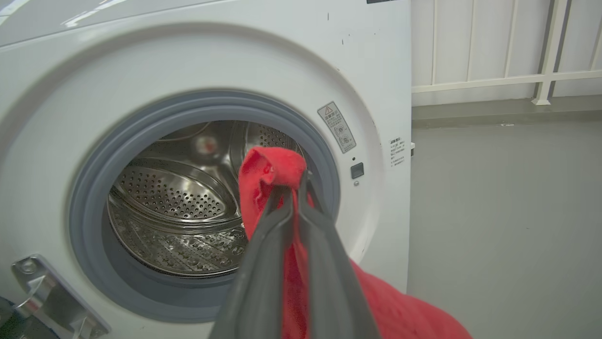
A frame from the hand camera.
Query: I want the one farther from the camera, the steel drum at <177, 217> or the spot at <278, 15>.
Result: steel drum at <177, 217>
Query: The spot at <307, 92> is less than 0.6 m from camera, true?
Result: Yes
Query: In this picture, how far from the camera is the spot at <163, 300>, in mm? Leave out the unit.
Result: 330
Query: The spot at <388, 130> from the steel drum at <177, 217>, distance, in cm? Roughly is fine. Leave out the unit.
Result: 62
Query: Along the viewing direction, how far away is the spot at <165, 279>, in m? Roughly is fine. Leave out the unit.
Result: 0.38
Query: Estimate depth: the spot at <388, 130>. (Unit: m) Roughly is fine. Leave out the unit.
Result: 0.35
